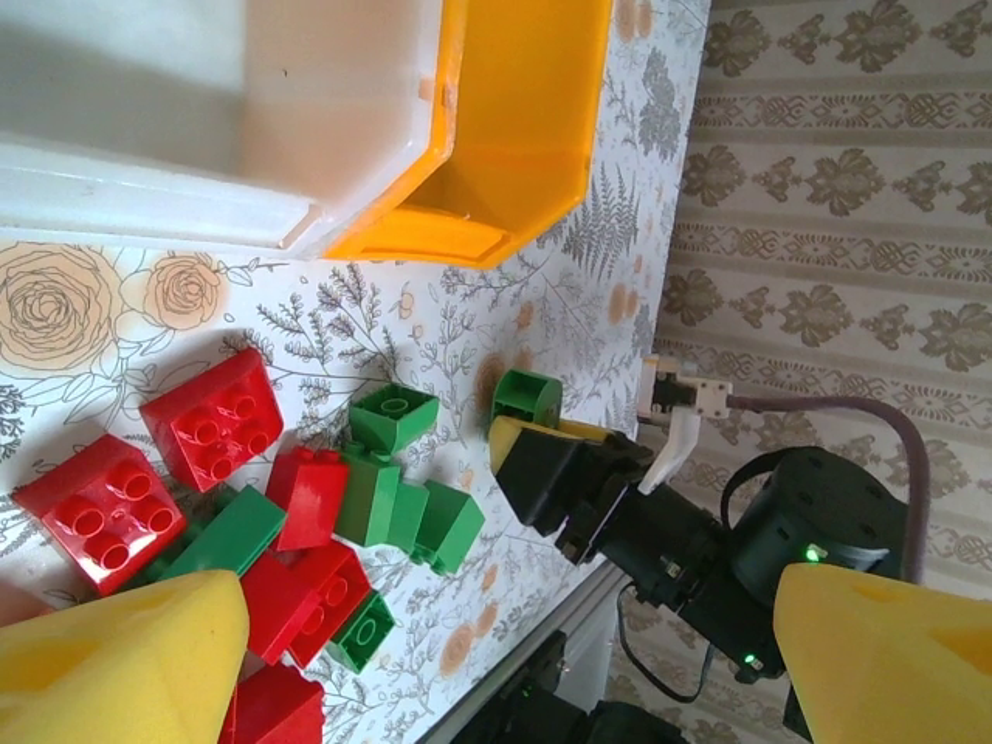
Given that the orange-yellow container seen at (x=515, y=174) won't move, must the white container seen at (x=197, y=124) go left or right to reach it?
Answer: Right.
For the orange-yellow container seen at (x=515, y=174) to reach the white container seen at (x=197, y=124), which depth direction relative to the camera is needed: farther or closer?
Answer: Closer.
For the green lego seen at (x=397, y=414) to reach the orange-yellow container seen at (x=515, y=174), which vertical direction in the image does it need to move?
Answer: Up.
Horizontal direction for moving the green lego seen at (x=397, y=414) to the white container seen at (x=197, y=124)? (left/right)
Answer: Left.
